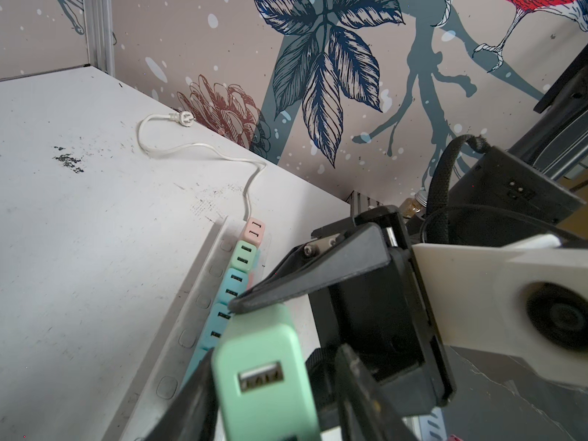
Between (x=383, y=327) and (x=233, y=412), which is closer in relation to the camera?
(x=233, y=412)

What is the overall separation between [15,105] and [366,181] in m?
0.722

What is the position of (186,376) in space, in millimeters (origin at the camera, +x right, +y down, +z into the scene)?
(-90, 121, 204)

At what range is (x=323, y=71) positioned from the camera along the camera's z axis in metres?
0.521

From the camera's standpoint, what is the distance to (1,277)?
0.236 metres

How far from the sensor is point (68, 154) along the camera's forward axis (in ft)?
1.203

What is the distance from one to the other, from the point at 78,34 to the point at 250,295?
0.776m

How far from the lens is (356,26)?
46.6 cm

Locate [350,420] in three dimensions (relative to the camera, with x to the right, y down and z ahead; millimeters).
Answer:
(17, 59, 81)

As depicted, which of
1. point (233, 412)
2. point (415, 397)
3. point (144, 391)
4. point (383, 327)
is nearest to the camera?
point (233, 412)

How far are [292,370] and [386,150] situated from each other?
1.995 feet

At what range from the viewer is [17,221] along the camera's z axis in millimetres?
275

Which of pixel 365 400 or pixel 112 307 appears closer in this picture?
pixel 365 400

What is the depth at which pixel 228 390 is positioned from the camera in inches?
2.62

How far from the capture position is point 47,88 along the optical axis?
17.44 inches

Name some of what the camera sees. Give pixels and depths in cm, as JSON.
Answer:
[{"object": "power strip", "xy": [243, 260], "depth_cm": 29.3}, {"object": "plug", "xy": [262, 373], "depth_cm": 6.9}]

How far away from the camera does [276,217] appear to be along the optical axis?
483mm

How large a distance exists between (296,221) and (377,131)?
0.279 meters
